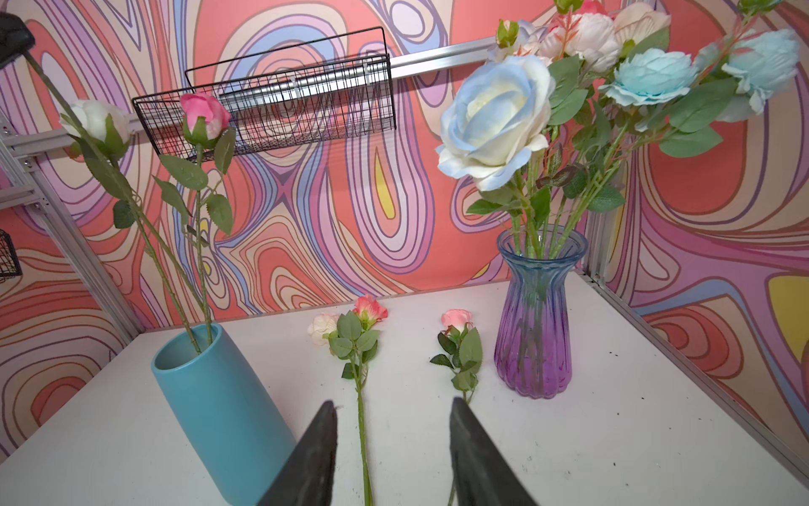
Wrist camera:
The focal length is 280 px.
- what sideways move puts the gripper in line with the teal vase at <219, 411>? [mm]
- Left by 178 mm
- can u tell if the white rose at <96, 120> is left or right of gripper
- Left
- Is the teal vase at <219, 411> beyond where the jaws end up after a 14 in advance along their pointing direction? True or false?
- False
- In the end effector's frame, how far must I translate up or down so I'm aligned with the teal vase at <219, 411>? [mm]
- Down by 192 mm
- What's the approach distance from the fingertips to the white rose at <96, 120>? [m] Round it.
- ~0.28 m
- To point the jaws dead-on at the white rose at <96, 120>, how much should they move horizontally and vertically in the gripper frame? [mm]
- Left by 312 mm; up by 69 mm
